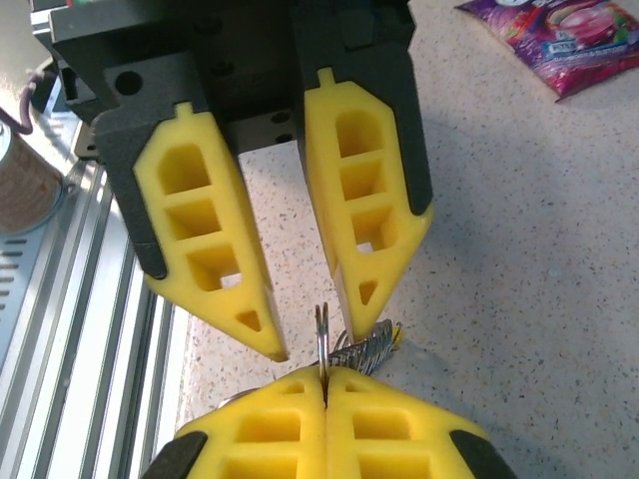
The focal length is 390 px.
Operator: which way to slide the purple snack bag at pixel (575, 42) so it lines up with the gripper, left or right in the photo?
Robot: Left.
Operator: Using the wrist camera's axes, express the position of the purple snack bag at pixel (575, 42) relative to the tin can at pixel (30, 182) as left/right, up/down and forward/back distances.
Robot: 46.9 cm right, then 15.0 cm up, then 8.3 cm forward.
